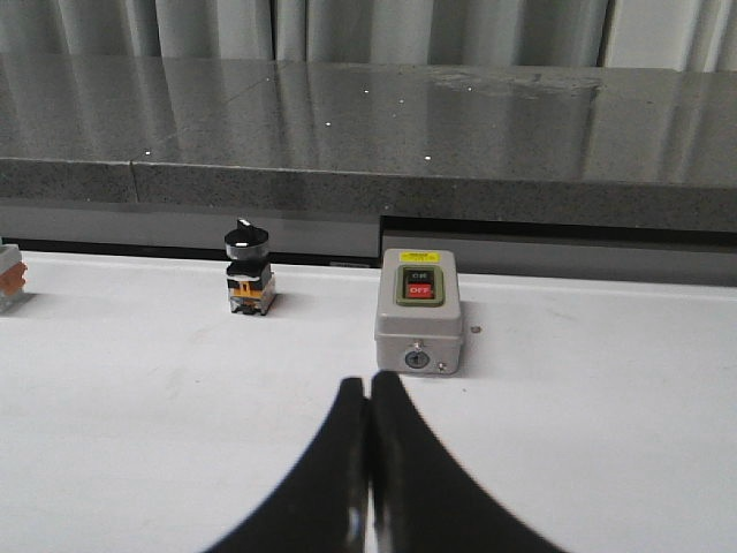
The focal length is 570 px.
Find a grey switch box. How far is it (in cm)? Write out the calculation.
Position in the image: (418, 333)
Edge pixels: (377, 310), (460, 312)
Apparent span = √((460 - 377)² + (312 - 310)²) = 83 px
True span ≈ 5.6 cm
Distance = focal length · true span / apparent span = 570 · 5.6 / 83 = 38.5 cm
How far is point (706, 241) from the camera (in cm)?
50.3
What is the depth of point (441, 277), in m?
0.419
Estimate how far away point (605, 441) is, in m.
0.346
